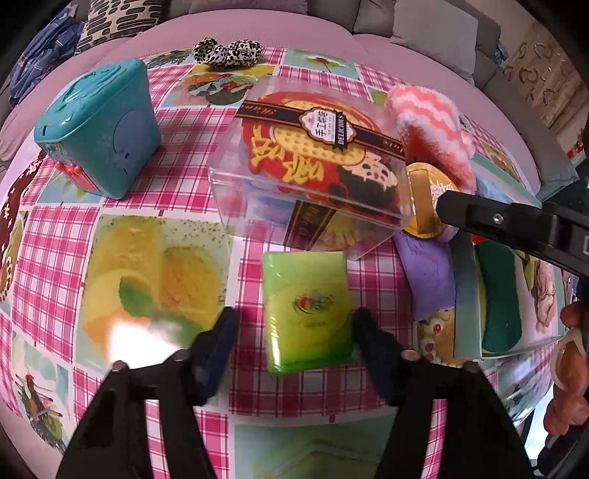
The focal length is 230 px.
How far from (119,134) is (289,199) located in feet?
0.41

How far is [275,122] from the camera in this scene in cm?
10.0

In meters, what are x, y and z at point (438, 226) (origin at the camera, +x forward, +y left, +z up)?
(0.136, -0.103, 0.019)

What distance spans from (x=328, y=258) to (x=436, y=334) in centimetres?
11.3

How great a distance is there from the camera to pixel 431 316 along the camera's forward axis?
0.15 m

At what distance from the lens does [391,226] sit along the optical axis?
104mm

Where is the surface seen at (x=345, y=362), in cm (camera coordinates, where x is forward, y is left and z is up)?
(10.6, -2.7, -5.7)

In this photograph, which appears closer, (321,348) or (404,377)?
(404,377)

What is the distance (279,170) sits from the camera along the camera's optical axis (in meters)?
0.09

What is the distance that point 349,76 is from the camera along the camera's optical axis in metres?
0.25

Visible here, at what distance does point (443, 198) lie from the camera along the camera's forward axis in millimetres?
104

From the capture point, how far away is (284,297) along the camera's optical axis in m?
0.11

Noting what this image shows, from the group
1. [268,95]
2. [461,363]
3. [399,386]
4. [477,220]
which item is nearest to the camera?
[399,386]

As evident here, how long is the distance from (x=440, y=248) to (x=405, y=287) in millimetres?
42

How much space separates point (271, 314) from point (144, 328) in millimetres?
84

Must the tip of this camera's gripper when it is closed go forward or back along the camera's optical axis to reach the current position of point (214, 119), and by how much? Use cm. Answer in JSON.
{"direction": "forward", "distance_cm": 4.7}

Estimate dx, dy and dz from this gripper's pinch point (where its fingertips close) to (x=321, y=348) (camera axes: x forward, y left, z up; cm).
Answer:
(-2.5, -1.4, -1.3)

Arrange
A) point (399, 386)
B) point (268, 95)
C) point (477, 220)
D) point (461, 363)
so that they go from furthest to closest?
point (461, 363) > point (268, 95) > point (477, 220) > point (399, 386)

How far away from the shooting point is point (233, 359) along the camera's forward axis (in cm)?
11.8

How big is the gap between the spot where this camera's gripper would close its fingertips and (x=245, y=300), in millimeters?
29

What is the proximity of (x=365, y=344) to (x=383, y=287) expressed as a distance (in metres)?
0.07

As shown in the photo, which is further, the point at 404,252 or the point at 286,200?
the point at 404,252

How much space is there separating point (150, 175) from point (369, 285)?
0.19 m

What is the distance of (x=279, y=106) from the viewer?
105mm

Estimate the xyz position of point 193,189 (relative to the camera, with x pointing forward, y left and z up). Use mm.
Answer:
(150, 74, 47)

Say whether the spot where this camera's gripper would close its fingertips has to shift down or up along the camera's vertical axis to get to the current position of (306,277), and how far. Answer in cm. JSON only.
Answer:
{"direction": "up", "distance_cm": 2.3}

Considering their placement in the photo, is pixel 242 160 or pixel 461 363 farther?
pixel 461 363
